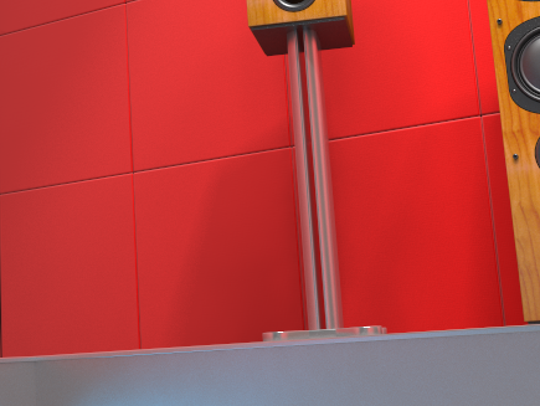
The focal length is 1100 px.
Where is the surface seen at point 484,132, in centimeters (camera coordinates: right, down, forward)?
(50, -17, 260)

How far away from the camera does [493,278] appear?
2566 millimetres

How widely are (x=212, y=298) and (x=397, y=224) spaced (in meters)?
0.55

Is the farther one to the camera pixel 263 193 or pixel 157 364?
pixel 263 193

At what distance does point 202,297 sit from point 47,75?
0.86 meters

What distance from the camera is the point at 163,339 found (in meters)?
2.98

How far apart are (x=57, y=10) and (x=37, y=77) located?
8.3 inches

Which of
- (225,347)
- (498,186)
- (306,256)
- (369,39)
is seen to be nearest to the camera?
(225,347)

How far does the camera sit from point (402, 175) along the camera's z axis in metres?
2.69

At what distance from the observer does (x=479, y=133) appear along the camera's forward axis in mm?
2607

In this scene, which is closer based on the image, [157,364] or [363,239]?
[157,364]

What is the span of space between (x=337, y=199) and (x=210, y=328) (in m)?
0.49

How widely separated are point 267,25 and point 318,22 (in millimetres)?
105

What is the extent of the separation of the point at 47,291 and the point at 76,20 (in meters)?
0.80

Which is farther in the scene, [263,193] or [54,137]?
[54,137]

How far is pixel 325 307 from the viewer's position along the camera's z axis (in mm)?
2201

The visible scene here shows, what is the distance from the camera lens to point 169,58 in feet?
10.0

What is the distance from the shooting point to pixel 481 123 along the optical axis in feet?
8.57

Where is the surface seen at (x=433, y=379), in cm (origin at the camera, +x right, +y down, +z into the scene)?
(26, 28, 179)

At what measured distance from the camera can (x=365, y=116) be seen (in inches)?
108

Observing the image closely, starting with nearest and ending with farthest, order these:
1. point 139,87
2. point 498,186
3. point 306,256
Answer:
point 306,256, point 498,186, point 139,87

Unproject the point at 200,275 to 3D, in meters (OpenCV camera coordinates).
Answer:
(-0.19, 0.19, 2.94)

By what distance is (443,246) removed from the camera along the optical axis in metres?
2.63
